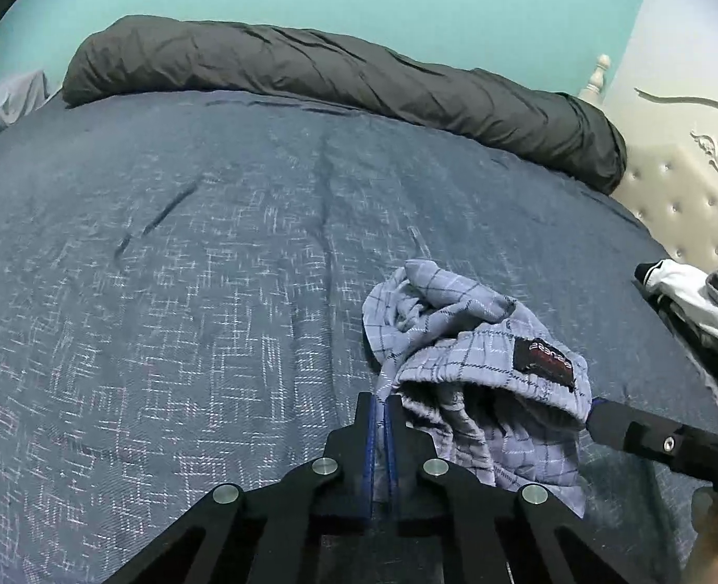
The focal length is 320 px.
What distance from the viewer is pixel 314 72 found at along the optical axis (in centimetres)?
60.3

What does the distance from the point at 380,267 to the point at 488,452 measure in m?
0.15

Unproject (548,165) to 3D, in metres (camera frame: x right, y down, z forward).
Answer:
(0.549, -0.387, 0.763)

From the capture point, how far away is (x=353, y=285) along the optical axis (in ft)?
0.72

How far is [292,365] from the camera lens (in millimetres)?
162

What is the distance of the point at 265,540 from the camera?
0.05 metres

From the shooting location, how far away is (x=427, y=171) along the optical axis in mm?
445

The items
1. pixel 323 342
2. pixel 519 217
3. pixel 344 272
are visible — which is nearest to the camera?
pixel 323 342

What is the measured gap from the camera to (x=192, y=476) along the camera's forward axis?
0.350 feet

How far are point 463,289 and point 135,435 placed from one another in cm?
17.4

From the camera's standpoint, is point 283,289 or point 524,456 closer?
point 524,456

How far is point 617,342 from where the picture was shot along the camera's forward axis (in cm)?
26.1

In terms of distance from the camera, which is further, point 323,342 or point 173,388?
point 323,342

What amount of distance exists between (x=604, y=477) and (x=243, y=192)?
38.0 centimetres

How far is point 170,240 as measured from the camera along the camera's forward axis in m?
0.21

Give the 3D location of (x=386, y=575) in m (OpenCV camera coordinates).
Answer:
(0.009, 0.118, 0.093)

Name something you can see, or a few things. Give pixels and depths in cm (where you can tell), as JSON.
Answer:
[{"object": "cream tufted headboard", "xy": [699, 170]}, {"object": "blue bedspread", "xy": [168, 274], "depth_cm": 18.3}, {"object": "dark grey rolled duvet", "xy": [345, 87], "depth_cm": 62.4}]

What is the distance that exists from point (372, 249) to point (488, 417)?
0.535 ft
